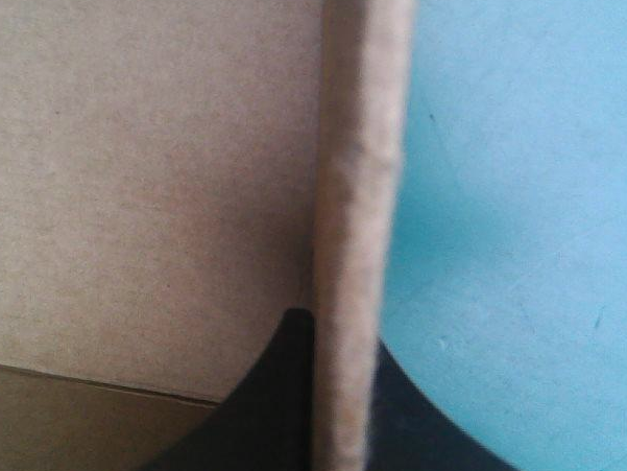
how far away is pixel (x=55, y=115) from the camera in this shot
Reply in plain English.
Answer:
The distance between the camera and pixel (x=55, y=115) comes out to 14.6 cm.
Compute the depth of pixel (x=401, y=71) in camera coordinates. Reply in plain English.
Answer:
From the lens, pixel (x=401, y=71) is about 14.9 cm away.
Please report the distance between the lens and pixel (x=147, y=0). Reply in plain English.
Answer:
In this image, the depth of pixel (x=147, y=0) is roughly 13.5 cm.
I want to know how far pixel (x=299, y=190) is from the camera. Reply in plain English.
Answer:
The depth of pixel (x=299, y=190) is 15.1 cm.
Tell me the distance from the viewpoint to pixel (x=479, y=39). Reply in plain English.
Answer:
In camera coordinates, pixel (x=479, y=39) has a depth of 14.4 cm.
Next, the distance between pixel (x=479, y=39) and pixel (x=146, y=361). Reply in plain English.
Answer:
A straight line from pixel (x=479, y=39) to pixel (x=146, y=361) would be 14.1 cm long.
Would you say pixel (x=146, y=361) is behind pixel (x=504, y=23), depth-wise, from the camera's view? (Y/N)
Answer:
Y
